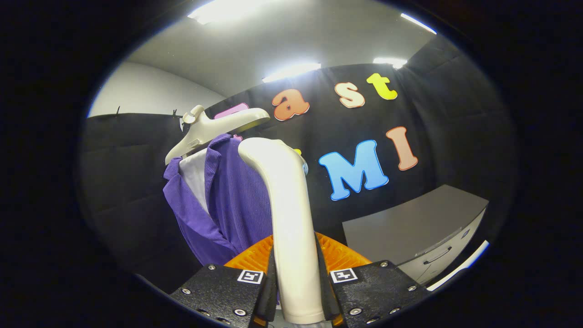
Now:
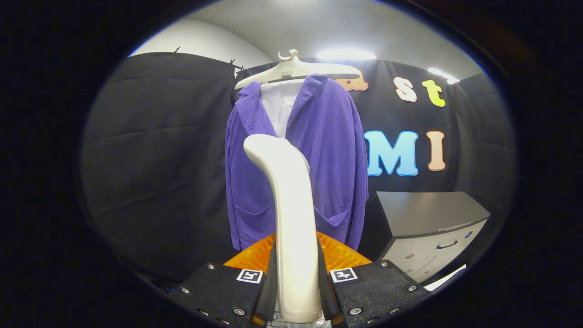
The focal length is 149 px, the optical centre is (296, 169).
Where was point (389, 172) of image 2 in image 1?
[357, 190]
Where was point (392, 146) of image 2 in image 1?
[352, 163]
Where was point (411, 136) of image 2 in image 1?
[370, 145]
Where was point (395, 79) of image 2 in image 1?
[337, 87]
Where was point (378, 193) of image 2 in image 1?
[344, 224]
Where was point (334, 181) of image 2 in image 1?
hidden
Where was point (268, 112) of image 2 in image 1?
[193, 192]
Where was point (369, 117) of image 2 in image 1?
[319, 141]
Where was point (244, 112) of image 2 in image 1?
[172, 200]
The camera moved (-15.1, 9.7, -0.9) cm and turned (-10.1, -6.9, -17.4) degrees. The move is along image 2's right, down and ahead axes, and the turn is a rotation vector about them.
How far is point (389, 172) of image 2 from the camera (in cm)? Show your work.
Same point in image 1: (357, 190)
Lens distortion: too large to triangulate
Estimated depth ~ 77.9 cm
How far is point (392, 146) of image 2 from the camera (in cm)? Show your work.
Same point in image 1: (352, 163)
Lens distortion: too large to triangulate
Estimated depth ~ 75.6 cm
